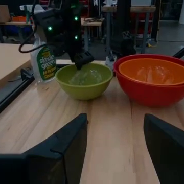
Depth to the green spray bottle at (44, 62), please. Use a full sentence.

The z-distance from the camera to the green spray bottle at (44, 62) is 64.0 centimetres.

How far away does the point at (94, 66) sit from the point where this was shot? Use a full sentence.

From where the picture was taken, the point at (94, 66) is about 60.9 centimetres away.

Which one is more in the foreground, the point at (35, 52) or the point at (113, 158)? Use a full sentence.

Checking the point at (35, 52) against the point at (113, 158), the one with less depth is the point at (113, 158).

